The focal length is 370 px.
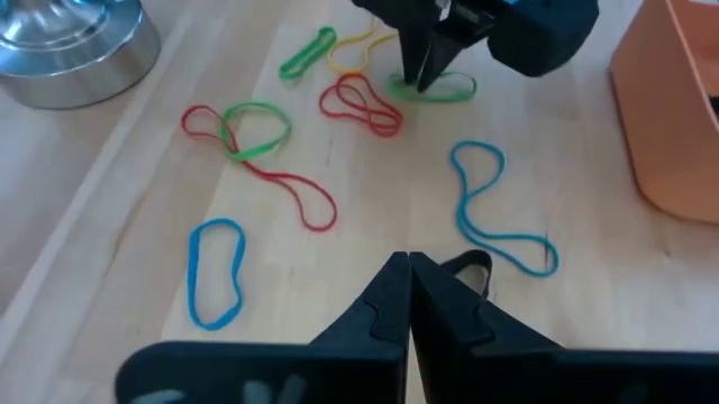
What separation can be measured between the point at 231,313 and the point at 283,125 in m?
0.148

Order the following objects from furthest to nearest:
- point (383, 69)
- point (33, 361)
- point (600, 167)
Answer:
point (383, 69) → point (600, 167) → point (33, 361)

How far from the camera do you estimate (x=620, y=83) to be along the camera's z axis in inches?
12.27

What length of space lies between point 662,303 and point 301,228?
9.64 inches

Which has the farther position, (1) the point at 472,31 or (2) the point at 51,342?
(1) the point at 472,31

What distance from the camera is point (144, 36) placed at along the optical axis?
0.977 ft

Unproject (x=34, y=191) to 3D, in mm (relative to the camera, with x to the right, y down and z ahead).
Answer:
(-228, -10, 249)

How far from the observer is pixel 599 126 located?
12.14 inches

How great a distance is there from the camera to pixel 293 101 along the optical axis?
0.301 meters

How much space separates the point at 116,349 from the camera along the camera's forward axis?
20.6 centimetres

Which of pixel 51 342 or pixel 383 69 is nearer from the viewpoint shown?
pixel 51 342

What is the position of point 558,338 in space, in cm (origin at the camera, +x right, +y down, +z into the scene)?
(12.2, 8.2, 22.4)

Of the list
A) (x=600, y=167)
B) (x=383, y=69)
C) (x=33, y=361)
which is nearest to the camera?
(x=33, y=361)

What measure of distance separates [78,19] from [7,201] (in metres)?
0.143

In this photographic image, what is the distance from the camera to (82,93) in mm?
278

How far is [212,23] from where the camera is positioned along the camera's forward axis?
0.341m

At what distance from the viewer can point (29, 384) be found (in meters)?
0.196

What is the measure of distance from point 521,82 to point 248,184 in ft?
0.836

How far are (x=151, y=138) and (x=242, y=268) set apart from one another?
0.132 meters

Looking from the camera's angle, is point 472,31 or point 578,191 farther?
point 578,191

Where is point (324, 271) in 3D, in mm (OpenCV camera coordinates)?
(-25, 42, 236)

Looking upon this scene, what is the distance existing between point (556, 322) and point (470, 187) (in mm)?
106

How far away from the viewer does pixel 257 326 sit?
21.7cm
